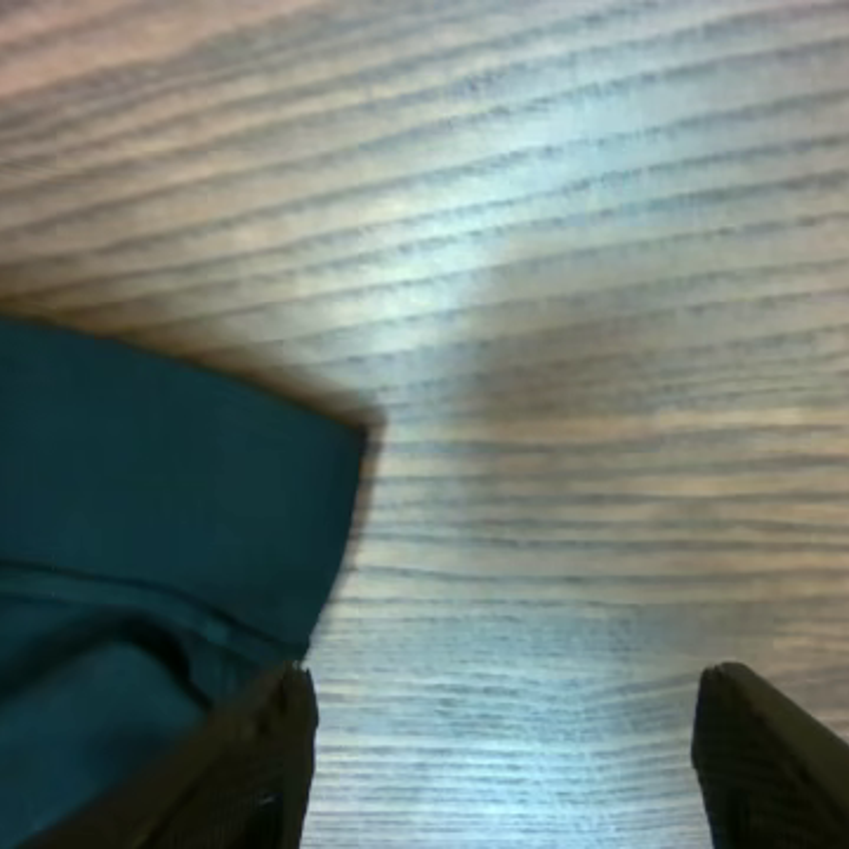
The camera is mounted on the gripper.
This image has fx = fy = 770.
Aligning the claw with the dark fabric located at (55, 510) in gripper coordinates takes 12.4 centimeters left and 3.8 centimeters down.
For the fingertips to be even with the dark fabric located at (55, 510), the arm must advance 10.8 centimeters.
